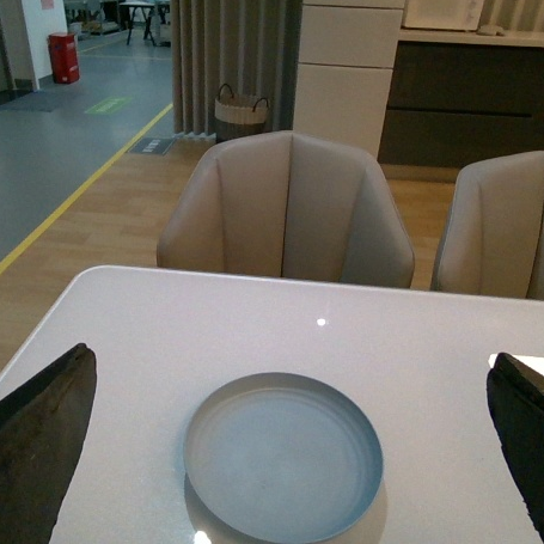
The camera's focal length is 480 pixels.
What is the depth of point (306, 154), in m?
0.93
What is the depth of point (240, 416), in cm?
53.2
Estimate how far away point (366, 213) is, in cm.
89.9
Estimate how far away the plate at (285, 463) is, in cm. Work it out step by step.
Real span ≈ 19.9 cm
Opposite edges: (184, 458), (381, 458)
Span in the image = 381 − 184 = 197 px
Distance = focal length × real span ÷ span in the image = 480 × 19.9 ÷ 197 = 48.5 cm
